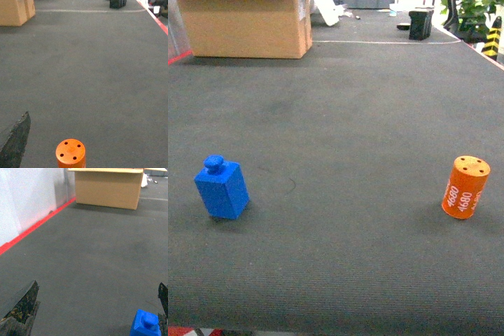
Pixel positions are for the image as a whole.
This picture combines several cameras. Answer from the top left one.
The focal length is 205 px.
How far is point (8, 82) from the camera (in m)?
0.63
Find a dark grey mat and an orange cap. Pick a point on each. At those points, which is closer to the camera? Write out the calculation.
Dark grey mat: pixel (89, 67), depth ≈ 71.2 cm
Orange cap: pixel (71, 164), depth ≈ 29.3 cm
Compare the depths: 29.3 < 71.2
Closer to the camera: orange cap
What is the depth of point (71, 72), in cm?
68.1
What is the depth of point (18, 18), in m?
1.09
